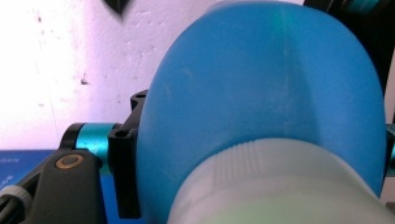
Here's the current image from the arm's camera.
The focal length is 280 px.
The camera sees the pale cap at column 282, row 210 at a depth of 5.3 centimetres.
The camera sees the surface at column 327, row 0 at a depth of 10.5 centimetres.
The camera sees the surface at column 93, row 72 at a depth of 31.3 centimetres.
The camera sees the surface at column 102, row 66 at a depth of 31.1 centimetres.
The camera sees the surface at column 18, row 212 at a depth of 8.0 centimetres.
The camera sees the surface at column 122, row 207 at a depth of 10.3 centimetres.
